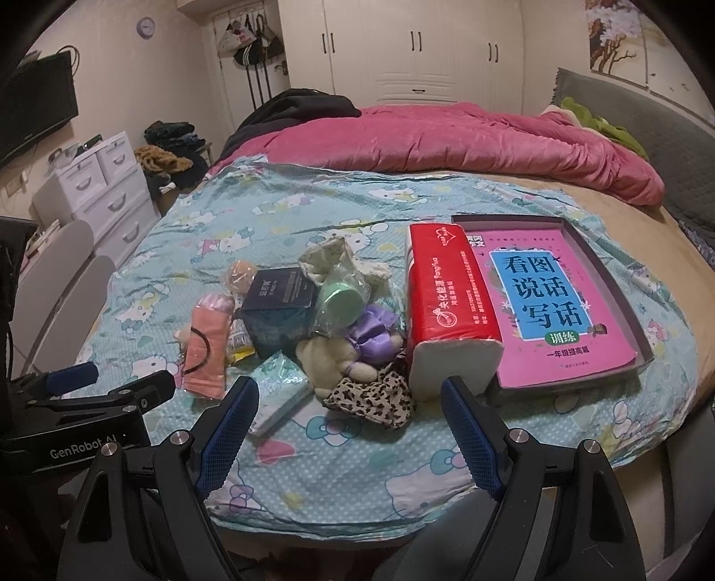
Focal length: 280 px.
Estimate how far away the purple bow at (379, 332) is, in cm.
25.5
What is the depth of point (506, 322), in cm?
28.5
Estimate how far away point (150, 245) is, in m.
0.491
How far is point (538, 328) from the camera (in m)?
0.269
